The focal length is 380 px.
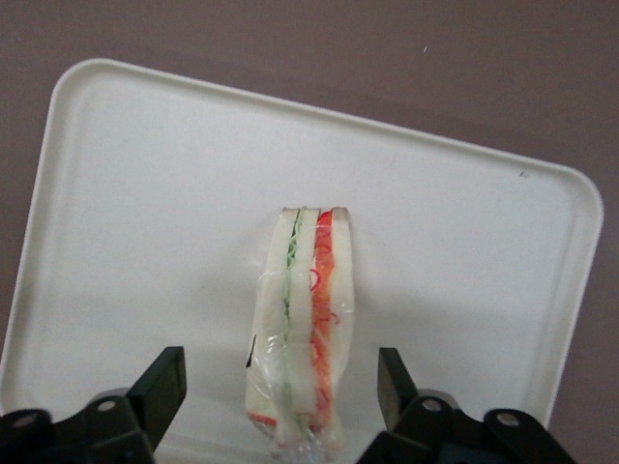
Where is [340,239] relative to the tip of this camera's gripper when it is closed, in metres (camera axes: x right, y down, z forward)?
(0.029, -0.051, 0.053)

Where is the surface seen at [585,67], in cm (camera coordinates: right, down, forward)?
(18.8, -11.7, 25.7)

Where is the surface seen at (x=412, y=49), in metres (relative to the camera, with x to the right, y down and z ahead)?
(0.069, -0.129, 0.256)

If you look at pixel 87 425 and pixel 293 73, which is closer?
pixel 87 425

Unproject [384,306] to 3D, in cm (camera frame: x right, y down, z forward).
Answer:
(5.1, 4.9, 26.4)

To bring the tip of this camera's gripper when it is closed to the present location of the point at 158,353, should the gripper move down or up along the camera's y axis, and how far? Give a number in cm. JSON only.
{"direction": "down", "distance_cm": 3.0}

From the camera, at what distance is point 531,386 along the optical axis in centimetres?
26.6

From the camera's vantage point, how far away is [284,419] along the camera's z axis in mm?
188

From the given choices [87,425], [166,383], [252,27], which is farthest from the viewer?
[252,27]

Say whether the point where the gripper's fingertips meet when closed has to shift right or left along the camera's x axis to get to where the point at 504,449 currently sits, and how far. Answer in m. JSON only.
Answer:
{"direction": "right", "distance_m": 0.059}

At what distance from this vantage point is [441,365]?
26.6 cm

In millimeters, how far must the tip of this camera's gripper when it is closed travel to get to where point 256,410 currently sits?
51

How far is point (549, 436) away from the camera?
0.09 meters

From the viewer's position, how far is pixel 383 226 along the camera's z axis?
10.29 inches

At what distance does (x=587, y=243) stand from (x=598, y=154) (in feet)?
0.20

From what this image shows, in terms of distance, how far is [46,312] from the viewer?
26.3cm

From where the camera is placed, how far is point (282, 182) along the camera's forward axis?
260mm

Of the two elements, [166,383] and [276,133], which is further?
[276,133]

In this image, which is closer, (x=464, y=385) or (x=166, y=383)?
(x=166, y=383)

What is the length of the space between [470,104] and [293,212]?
143mm

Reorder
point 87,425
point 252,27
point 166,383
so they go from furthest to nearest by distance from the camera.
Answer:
point 252,27 → point 166,383 → point 87,425

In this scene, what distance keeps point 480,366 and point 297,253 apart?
164 mm

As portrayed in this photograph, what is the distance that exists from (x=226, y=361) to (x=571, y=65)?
316 mm

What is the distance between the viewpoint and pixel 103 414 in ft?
0.34

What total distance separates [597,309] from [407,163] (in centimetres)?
17.1

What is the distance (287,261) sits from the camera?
204 mm

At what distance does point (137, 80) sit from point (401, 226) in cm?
20.7
